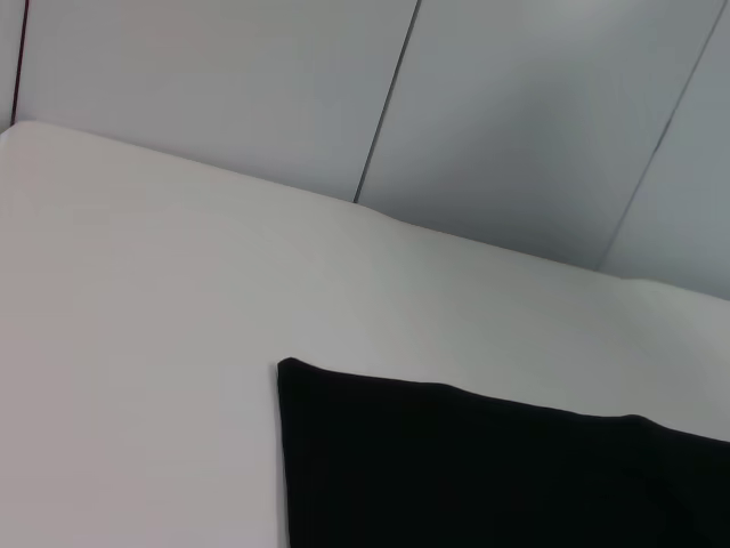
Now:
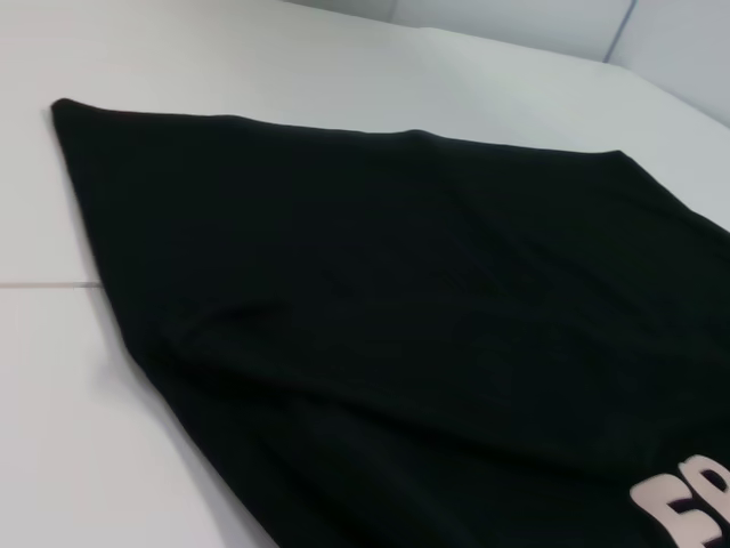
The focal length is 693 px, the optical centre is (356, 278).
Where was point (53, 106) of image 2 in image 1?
[279, 365]
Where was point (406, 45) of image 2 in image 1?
[618, 300]
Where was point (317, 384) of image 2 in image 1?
out of view
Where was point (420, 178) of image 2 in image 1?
[641, 483]
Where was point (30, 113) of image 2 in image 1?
[259, 370]
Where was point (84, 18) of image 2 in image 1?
[316, 263]
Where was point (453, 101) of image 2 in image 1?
[673, 375]
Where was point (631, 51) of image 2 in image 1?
out of view
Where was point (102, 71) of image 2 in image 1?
[325, 323]
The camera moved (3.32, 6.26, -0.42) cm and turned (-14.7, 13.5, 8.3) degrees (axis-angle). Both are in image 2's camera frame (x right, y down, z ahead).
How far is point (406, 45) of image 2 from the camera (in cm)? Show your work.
In image 1: (618, 300)
Lens distortion: small
Corrected for the turn = (618, 300) rotated by (14.7, -13.5, -8.3) degrees = (436, 97)
Disparity in y = 97 - 45 = 52 px
Pixels from centre = 97 - 278 = -181 px
Depth = (focal length * move down - pixels from centre * move ahead) / disparity = (693 * 6.26 - (-181) * (-0.42)) / 52 = (4338.18 - 76.02) / 52 = 4262.16 / 52 = 82.0 cm
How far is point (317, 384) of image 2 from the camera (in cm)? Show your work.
In image 1: out of view, so can't triangulate
Estimated depth ~ 29.5 cm
